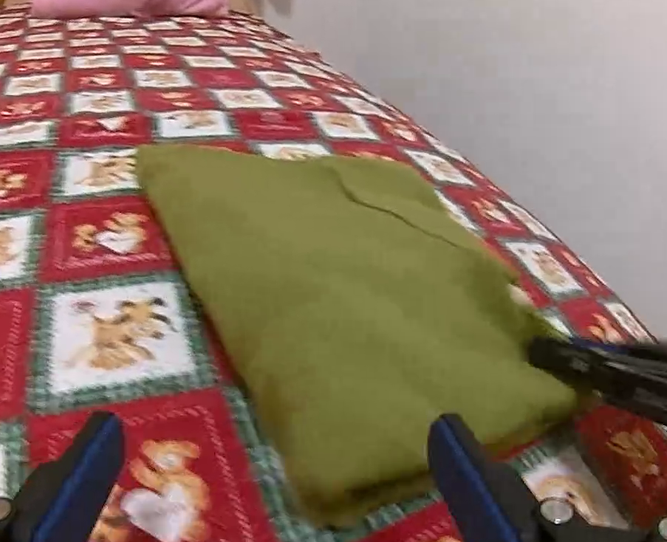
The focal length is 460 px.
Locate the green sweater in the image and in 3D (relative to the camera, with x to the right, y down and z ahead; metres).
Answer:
[344, 327], at (0.005, 0.025, 0.204)

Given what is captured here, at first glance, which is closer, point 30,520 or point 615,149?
point 30,520

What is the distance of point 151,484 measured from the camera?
150 millimetres

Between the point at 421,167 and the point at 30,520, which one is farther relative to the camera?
the point at 421,167

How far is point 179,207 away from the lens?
277 millimetres

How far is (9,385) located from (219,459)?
104 millimetres

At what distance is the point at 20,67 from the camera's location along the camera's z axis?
1.703 feet

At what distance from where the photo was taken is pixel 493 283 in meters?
0.262

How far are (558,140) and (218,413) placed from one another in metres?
1.400

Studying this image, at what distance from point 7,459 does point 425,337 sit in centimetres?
19.8

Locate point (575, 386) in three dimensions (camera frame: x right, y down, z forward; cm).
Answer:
(13.6, 6.1, 22.0)

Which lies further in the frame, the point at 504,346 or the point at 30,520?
the point at 504,346

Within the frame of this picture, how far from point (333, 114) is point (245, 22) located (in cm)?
79.2

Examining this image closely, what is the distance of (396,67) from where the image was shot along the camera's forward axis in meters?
1.807

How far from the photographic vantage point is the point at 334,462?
160 millimetres

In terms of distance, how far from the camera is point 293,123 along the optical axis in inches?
20.11

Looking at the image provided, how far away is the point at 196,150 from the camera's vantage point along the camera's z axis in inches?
13.09

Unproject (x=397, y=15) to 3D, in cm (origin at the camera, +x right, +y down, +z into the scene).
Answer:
(30.5, -109.0, 170.4)
